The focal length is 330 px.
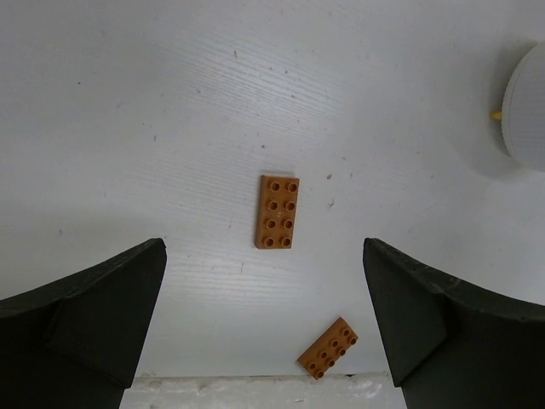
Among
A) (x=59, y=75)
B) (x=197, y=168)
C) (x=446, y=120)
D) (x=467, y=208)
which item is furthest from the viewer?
(x=467, y=208)

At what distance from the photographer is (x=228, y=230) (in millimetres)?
282

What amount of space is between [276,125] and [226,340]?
197 millimetres

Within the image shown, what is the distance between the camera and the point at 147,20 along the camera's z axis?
225 mm

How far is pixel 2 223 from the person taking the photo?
0.219 m

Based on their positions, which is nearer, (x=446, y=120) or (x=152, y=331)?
(x=152, y=331)

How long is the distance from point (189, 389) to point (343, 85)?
0.306 metres

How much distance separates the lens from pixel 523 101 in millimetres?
328

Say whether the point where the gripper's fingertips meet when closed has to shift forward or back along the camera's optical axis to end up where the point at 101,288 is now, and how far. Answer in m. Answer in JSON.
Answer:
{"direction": "back", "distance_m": 0.051}

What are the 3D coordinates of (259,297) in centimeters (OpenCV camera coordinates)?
(-1.4, 8.2, 30.8)

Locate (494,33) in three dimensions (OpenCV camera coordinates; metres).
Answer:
(0.229, -0.183, 0.344)

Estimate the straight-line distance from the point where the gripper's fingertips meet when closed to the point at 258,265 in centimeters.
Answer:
15.5

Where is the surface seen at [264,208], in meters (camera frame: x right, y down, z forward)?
(-0.009, -0.001, 0.280)

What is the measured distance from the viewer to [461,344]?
0.233ft

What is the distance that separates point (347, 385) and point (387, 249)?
0.315 metres

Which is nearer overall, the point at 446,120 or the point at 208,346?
the point at 208,346

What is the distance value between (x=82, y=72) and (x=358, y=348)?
366 mm

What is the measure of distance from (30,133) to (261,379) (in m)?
0.287

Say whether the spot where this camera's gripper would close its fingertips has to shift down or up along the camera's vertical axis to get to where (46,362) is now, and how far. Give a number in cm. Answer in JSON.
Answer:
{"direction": "down", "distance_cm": 1.9}

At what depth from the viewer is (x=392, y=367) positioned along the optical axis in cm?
11.3

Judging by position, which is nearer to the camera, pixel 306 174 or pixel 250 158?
pixel 250 158

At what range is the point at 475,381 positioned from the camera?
0.068m

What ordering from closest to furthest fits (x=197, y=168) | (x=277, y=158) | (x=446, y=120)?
(x=197, y=168)
(x=277, y=158)
(x=446, y=120)

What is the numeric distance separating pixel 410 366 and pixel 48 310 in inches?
3.87

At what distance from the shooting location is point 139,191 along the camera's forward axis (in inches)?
9.75

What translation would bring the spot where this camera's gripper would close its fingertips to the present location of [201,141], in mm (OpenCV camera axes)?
(-51, -68, 107)

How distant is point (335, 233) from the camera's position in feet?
1.063
